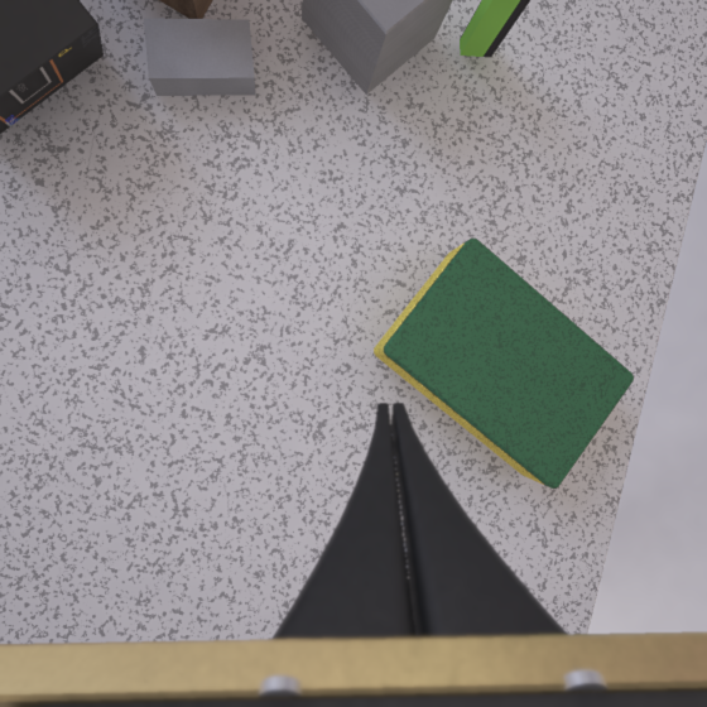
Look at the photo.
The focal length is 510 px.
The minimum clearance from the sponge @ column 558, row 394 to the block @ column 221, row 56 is 110 mm.
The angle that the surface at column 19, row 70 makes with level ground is 23°.
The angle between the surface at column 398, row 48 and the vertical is 0°.
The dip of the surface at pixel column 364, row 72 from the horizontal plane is 90°.
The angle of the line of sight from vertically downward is 9°.
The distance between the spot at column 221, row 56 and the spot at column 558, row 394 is 197 mm.
